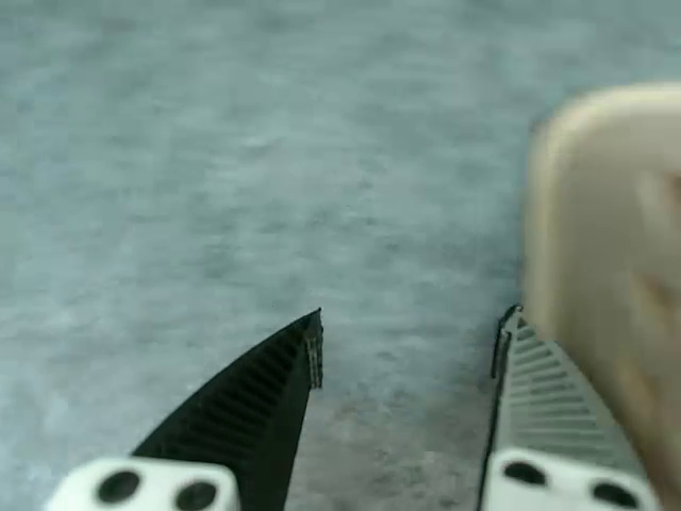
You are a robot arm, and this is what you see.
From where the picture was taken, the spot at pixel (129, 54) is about 11.1 centimeters away.
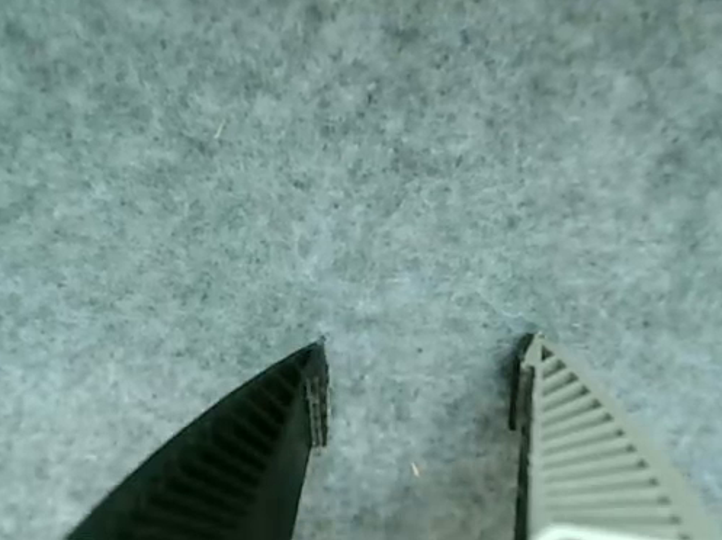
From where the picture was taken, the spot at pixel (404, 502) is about 16.3 centimeters away.
